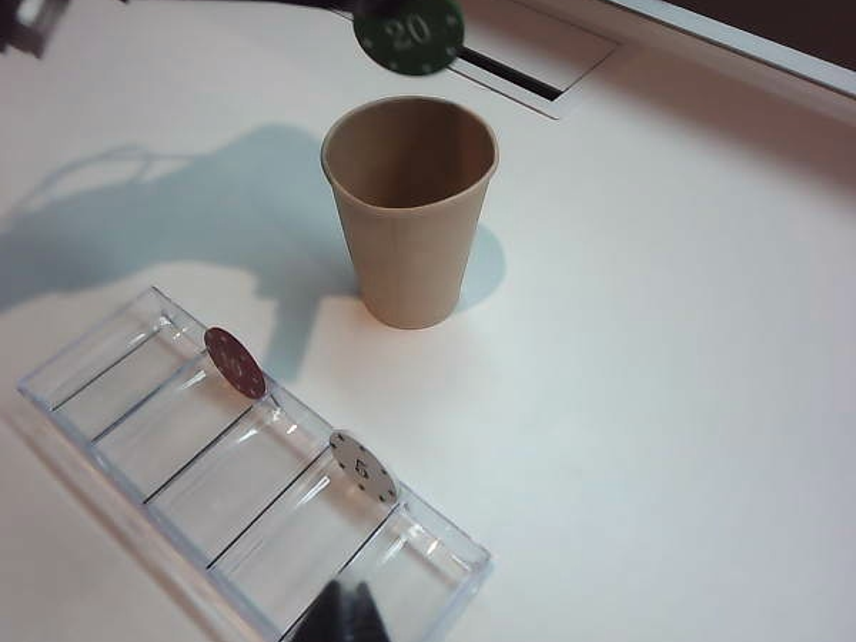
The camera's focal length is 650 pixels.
### How should the jaws travel relative to themselves to get to the chip?
a. right 0 inches / down 2 inches / forward 7 inches
b. right 0 inches / up 2 inches / forward 7 inches
b

### How far into the scene is the cup, counting from the camera?
a. 10 inches
b. 63 inches
c. 34 inches
d. 19 inches
a

